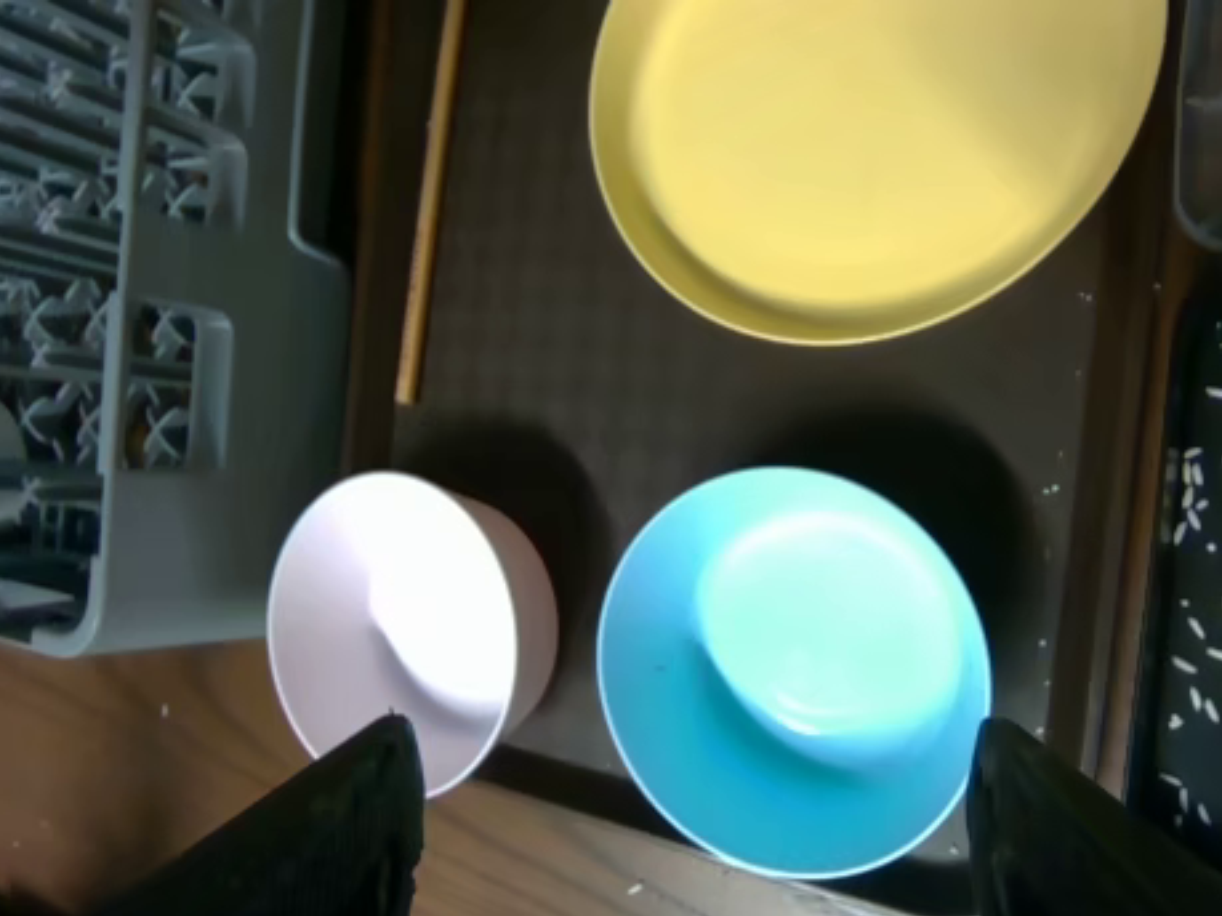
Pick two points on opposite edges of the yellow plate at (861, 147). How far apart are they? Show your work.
Actual span ~ 17.1 cm
Edge pixels: (597, 171), (1114, 171)
Span in the image = 1114 - 597 = 517 px
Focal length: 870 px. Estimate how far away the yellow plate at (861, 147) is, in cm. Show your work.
Distance from the camera = focal length * actual span / span in the image = 870 * 17.1 / 517 = 28.8 cm
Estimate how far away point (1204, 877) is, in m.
0.062
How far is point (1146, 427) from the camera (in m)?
0.254
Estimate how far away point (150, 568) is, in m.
0.321
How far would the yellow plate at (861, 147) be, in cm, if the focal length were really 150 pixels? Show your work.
Distance from the camera = focal length * actual span / span in the image = 150 * 17.1 / 517 = 5.0 cm
